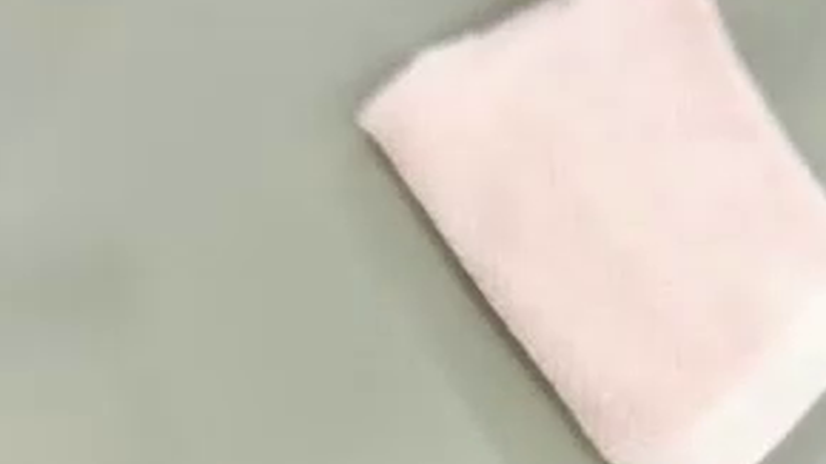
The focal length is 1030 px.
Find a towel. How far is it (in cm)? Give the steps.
Location: (633, 212)
Edge pixels: (514, 18), (800, 419)
Size in pixels = √((800 − 514)² + (419 − 18)²) = 493 px
True size ≈ 24.8 cm
Distance from the camera = focal length × true size / size in pixels = 1030 × 24.8 / 493 = 51.8 cm
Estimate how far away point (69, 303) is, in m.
0.475
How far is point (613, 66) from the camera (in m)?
0.508
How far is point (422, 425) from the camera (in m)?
0.509
